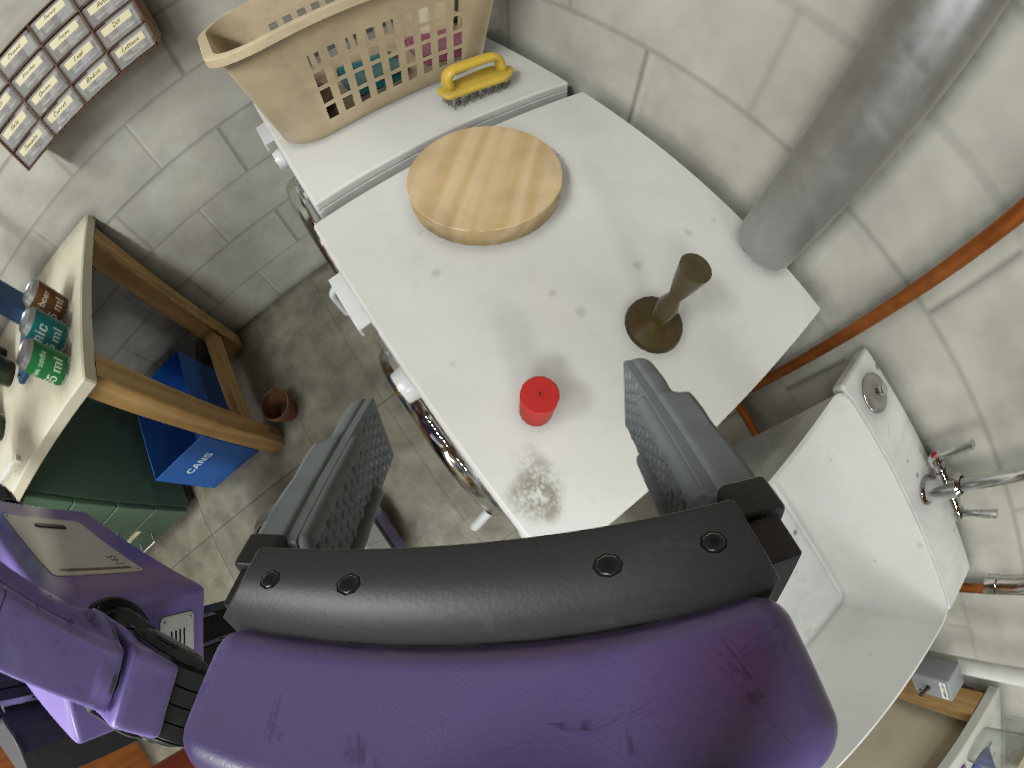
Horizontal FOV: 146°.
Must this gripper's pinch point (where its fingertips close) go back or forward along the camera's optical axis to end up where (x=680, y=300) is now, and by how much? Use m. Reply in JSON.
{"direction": "forward", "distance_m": 0.256}

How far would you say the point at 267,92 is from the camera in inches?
17.61

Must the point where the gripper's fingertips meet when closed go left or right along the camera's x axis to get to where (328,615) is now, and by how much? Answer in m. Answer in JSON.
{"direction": "left", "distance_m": 0.026}

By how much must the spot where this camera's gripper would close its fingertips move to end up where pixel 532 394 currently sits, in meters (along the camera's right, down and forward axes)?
(0.024, 0.000, 0.245)

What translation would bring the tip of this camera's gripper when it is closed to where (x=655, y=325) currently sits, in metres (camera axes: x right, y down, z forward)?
(0.181, -0.083, 0.320)

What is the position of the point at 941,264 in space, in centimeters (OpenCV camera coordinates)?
(53.1, -14.8, 27.6)

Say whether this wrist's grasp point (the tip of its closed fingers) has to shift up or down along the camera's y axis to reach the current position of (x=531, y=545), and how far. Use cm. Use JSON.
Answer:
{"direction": "down", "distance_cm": 1.6}

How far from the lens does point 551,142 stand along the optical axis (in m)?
0.592

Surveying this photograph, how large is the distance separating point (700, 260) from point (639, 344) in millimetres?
145

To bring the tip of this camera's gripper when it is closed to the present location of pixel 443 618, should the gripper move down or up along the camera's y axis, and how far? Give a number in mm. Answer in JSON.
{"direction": "down", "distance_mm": 24}

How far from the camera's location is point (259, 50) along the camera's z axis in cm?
34.8

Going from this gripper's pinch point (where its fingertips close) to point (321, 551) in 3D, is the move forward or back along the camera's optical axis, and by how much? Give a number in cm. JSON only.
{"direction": "back", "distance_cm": 8.7}

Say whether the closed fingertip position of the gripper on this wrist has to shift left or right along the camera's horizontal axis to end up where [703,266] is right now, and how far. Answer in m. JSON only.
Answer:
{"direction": "right", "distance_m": 0.197}

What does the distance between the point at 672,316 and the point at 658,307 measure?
2.0 cm

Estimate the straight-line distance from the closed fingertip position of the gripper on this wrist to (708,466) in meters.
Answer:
0.085

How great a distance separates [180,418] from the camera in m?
0.786

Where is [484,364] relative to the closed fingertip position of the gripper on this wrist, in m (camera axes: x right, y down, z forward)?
(-0.029, -0.034, 0.328)

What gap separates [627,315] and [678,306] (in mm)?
80

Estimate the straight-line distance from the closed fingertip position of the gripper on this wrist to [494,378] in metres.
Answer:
0.324

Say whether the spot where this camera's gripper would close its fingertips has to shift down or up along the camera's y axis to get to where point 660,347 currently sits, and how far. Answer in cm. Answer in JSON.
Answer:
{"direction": "up", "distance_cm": 5.6}
